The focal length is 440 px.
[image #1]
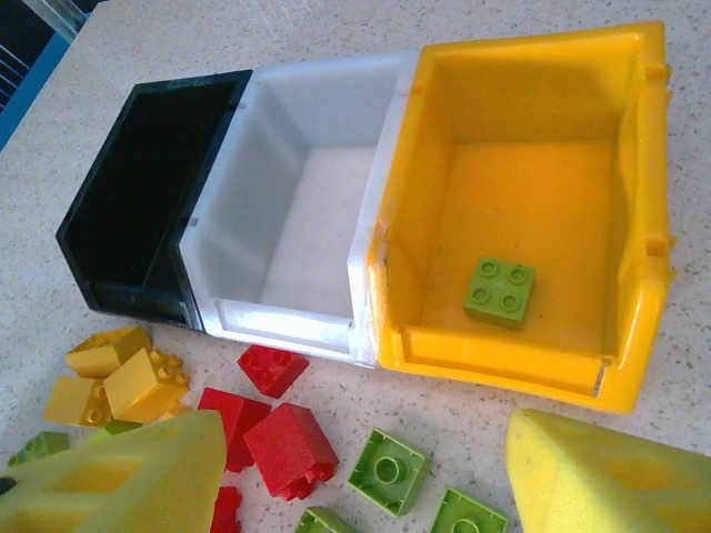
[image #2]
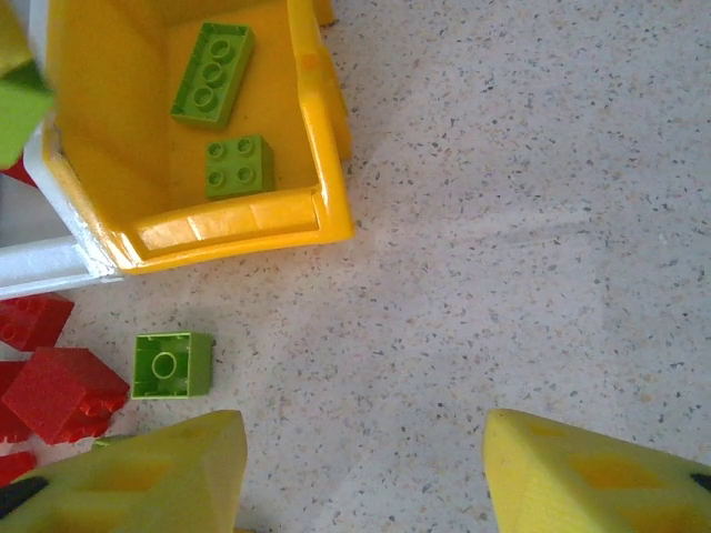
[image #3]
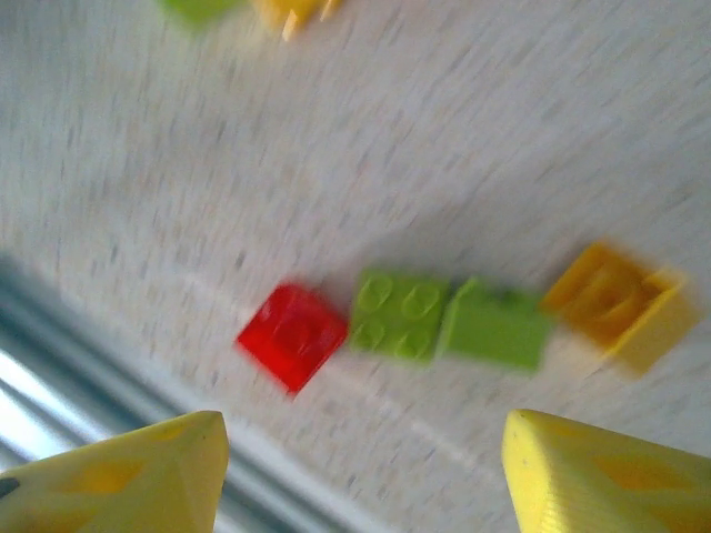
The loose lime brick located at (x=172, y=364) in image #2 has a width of 3.7 centimetres.
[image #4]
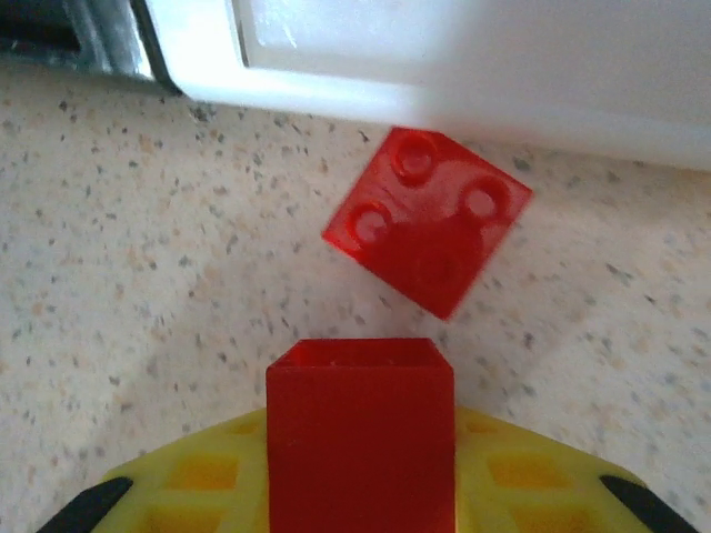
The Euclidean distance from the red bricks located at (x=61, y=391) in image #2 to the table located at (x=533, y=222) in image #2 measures 24.7 centimetres.
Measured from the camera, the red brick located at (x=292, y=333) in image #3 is 16.1 centimetres away.
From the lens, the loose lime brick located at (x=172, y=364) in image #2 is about 22.2 centimetres away.
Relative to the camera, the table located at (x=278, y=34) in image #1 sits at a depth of 44.9 centimetres.
